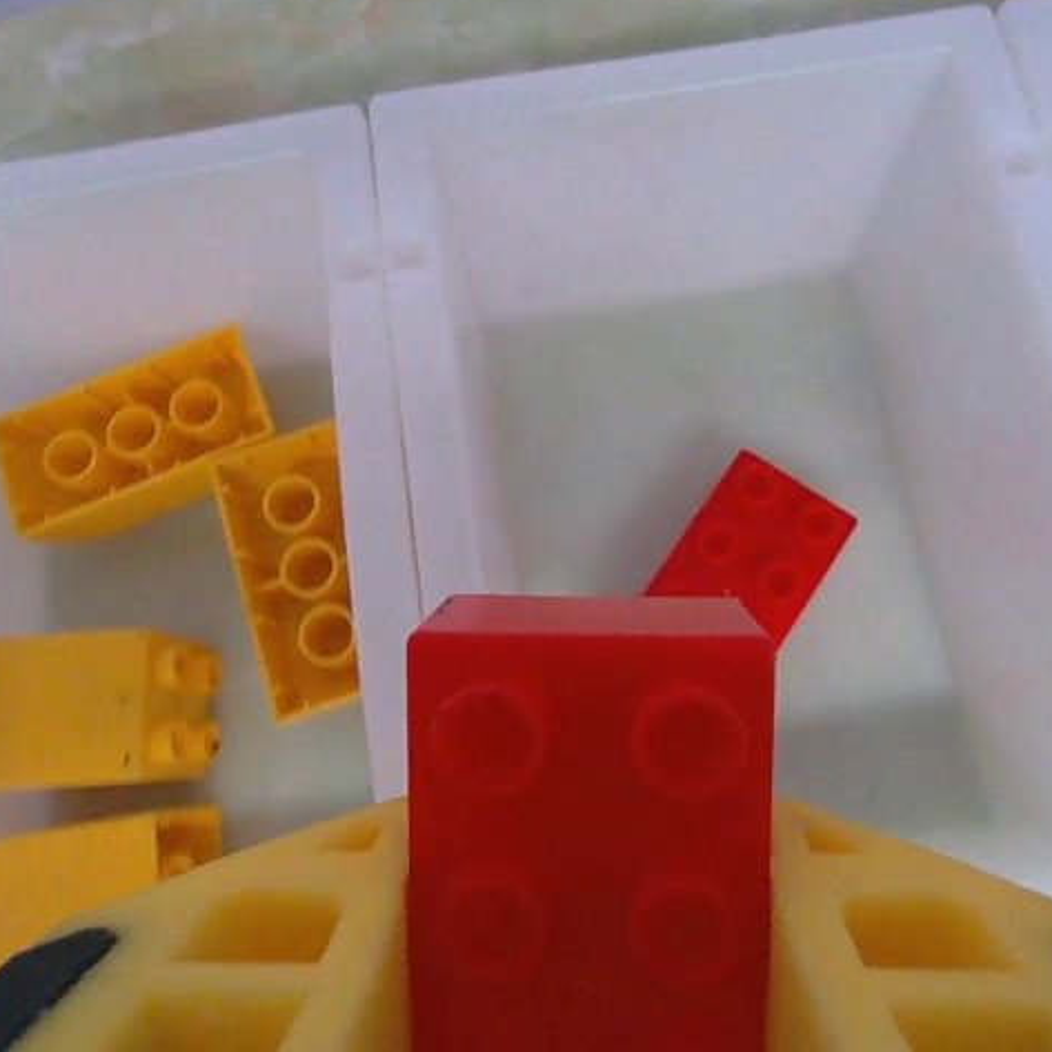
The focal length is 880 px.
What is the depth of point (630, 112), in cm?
16.5
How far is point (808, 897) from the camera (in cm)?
6.8
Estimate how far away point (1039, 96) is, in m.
0.159
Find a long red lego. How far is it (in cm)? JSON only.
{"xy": [590, 890], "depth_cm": 6.7}
